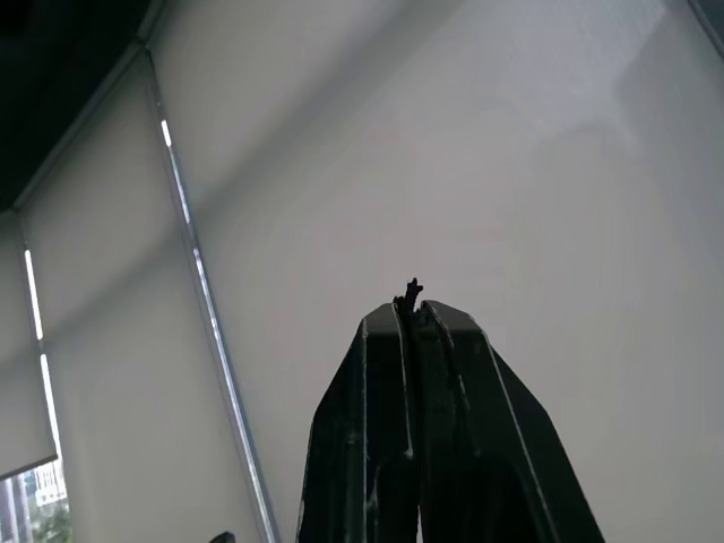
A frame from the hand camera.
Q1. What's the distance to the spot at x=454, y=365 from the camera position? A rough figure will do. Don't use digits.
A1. Seven centimetres.

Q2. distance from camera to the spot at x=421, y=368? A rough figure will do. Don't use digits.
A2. Seven centimetres.

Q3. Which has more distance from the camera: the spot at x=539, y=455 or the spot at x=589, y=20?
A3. The spot at x=589, y=20.

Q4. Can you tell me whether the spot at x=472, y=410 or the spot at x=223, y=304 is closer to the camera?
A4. The spot at x=472, y=410.

